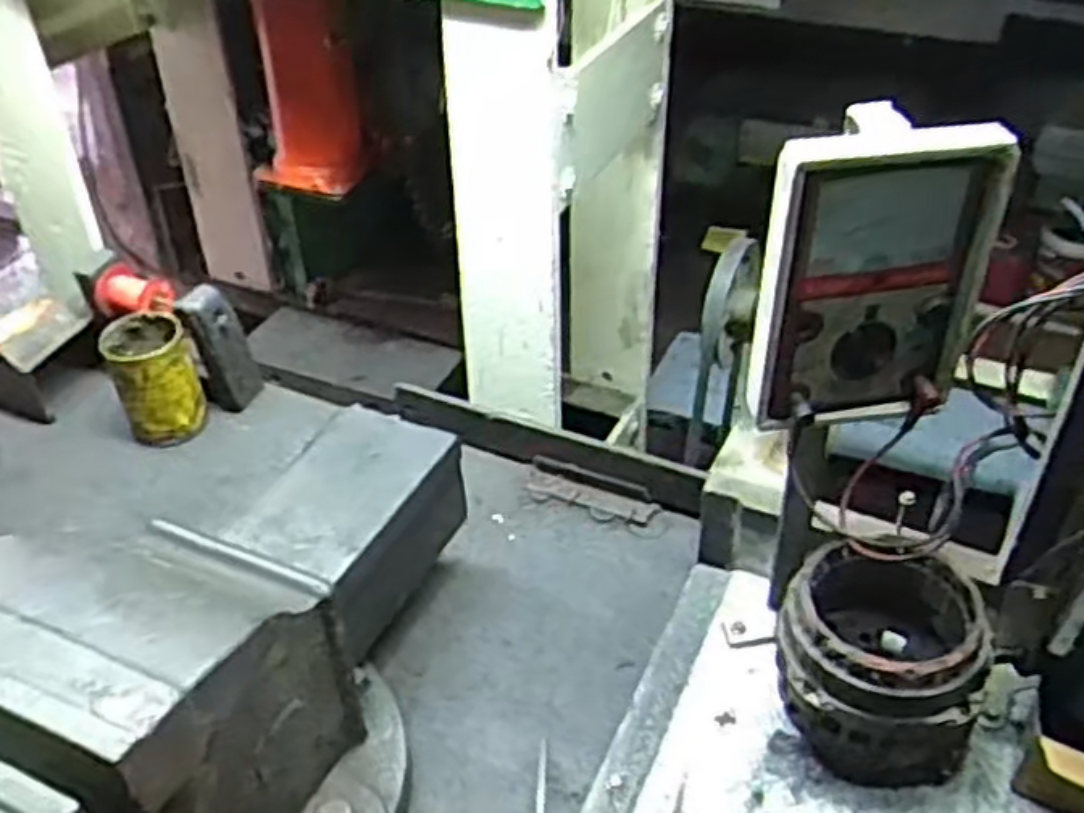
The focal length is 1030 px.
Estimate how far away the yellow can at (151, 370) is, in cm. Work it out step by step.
Endpoints: (133, 312), (185, 441)
True span ~ 13.7 cm
Apparent span = sqrt((185 - 133)**2 + (441 - 312)**2) = 139 px
Distance = focal length * true span / apparent span = 1030 * 13.7 / 139 = 101.5 cm
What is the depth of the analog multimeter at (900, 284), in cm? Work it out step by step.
Endpoints: (877, 101), (877, 407)
True span ~ 17.5 cm
Apparent span = 407 - 101 = 306 px
Distance = focal length * true span / apparent span = 1030 * 17.5 / 306 = 58.9 cm
